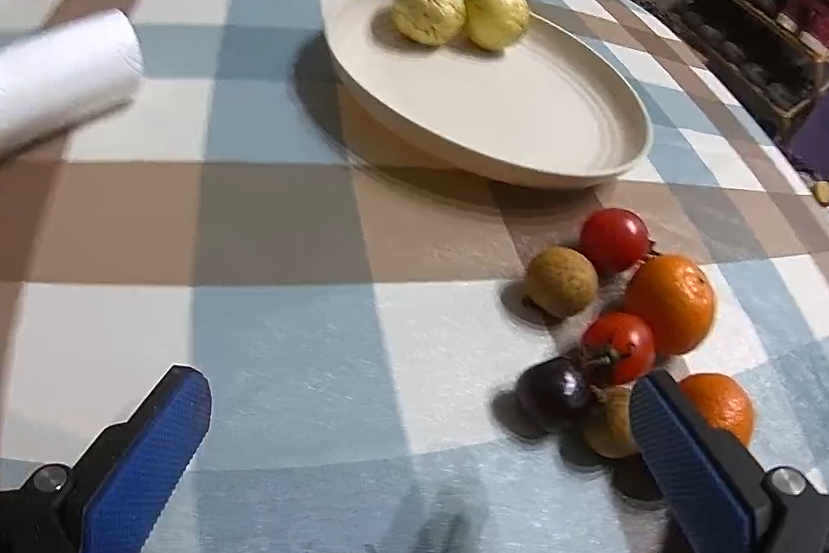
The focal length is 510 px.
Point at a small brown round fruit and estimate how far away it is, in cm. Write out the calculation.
Position in the image: (562, 277)
Edges: (541, 307), (581, 254)
Apparent span = √((581 − 541)² + (307 − 254)²) = 66 px
Physical span ≈ 2.5 cm
Distance = focal length × physical span ÷ apparent span = 510 × 2.5 ÷ 66 = 19.3 cm
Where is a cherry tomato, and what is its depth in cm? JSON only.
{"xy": [617, 344], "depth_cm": 15.8}
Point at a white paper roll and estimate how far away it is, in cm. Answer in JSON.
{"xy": [43, 85], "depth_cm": 16.0}
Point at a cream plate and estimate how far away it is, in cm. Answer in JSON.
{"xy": [535, 114], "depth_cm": 28.6}
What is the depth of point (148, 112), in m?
0.209
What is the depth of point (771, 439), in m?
0.175
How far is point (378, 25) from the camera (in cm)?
30.1
